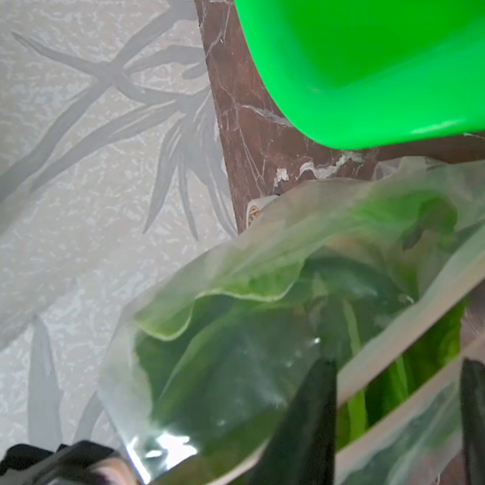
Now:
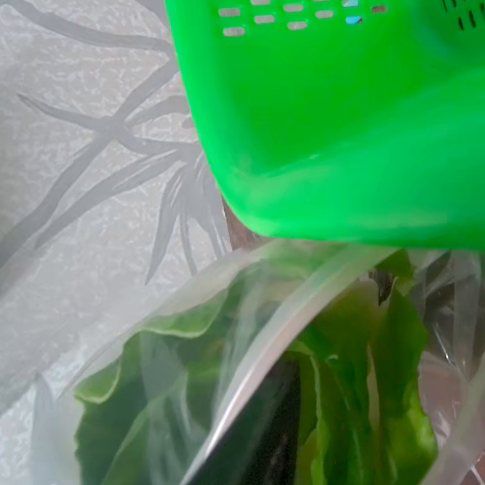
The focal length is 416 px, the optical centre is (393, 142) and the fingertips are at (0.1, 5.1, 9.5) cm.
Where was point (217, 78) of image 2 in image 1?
out of view
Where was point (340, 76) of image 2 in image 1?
[394, 6]
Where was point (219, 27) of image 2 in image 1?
out of view
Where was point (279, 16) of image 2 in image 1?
out of view
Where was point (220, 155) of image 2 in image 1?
[282, 71]
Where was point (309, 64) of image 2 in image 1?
out of view
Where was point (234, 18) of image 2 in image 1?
out of view
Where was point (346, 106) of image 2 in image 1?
[401, 36]
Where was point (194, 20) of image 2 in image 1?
out of view
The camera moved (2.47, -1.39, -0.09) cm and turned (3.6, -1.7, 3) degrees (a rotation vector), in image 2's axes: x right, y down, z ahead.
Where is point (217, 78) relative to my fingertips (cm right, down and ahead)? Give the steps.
Match in image 1: out of view, so can't triangulate
Depth by eye ≈ 15.0 cm
Right of the camera ≈ -6.4 cm
Down from the camera ≈ -2.1 cm
From the fingertips = (right, down, depth) − fingertips = (-6.4, -2.1, 15.0) − (0.1, 5.1, 9.5) = (-6.5, -7.2, 5.5) cm
Would closing now pinch that exact spot? no
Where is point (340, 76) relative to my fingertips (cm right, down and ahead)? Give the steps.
Match in image 1: (394, 6)
Lens distortion: small
With the camera's turn undone = (394, 6) rotated by (-3.6, 1.7, -3) degrees = (400, 34)
Parallax in x = 400 − 340 = 60 px
Pixels from centre = 400 − 393 = 7 px
Depth = (focal length × move right − pixels from centre × move ahead) ÷ parallax = (416 × 2.47 − 7 × (-0.09)) ÷ 60 = (1027.52 − (-0.63)) ÷ 60 = 1028.15 ÷ 60 = 17.1 cm
Right of the camera = (x − centre x) × depth ÷ focal length = (340 − 393) × 17.1 ÷ 416 = -2.2 cm
Down from the camera = (y − centre y) × depth ÷ focal length = (76 − 142) × 17.1 ÷ 416 = -2.7 cm
From the fingertips = (right, down, depth) − fingertips = (-2.2, -2.7, 17.1) − (0.1, 5.1, 9.5) = (-2.3, -7.8, 7.6) cm
Would closing now pinch that exact spot? no
